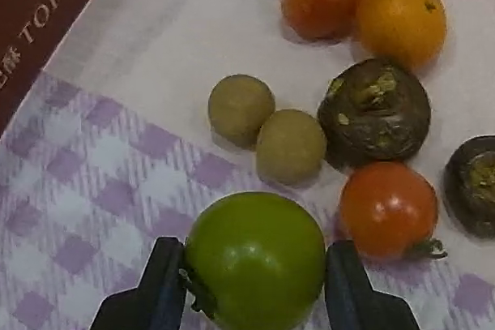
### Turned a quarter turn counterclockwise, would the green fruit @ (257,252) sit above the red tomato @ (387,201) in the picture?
No

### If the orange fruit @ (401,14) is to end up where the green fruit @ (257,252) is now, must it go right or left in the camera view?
Left

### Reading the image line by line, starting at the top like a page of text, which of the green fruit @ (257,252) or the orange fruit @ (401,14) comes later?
The green fruit

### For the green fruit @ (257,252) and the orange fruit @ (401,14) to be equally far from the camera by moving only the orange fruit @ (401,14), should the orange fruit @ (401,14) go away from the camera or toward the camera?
Toward the camera

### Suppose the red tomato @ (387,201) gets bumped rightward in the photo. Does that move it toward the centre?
No

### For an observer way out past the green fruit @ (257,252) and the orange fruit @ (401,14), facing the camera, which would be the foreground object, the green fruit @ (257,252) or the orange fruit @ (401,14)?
The orange fruit

